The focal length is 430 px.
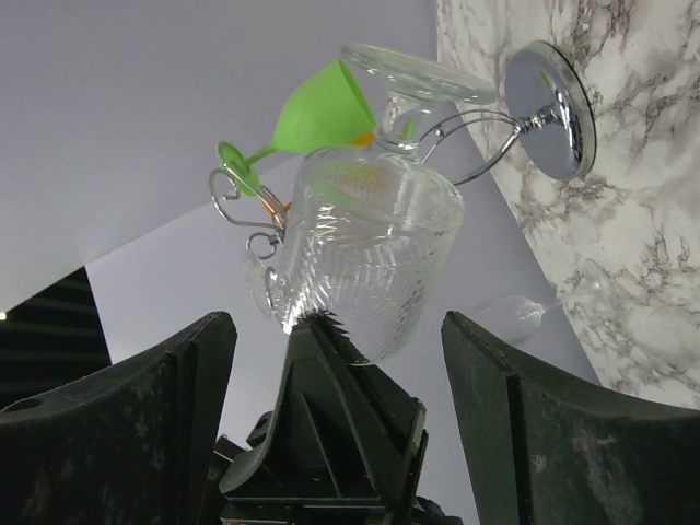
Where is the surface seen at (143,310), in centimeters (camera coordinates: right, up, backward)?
(-48.4, -10.2, -98.4)

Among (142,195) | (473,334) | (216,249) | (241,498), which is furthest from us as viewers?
(216,249)

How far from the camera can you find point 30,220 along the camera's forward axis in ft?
2.601

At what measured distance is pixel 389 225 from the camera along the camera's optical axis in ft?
0.488

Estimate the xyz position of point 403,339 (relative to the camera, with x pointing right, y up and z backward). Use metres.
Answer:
(0.021, -0.032, -0.183)

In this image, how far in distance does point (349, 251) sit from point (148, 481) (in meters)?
0.092

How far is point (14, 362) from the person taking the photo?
198.1 cm

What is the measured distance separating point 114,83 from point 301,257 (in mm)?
598

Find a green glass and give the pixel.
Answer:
(318, 109)

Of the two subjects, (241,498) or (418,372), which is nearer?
(241,498)

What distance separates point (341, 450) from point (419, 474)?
0.142 ft

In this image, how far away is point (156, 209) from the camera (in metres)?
0.938

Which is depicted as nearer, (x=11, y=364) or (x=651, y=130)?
(x=651, y=130)

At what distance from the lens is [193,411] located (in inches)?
4.29

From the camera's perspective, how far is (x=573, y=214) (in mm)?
518

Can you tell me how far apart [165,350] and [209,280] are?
2.941 feet

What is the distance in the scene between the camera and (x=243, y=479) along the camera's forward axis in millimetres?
211

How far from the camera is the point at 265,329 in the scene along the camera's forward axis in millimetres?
905
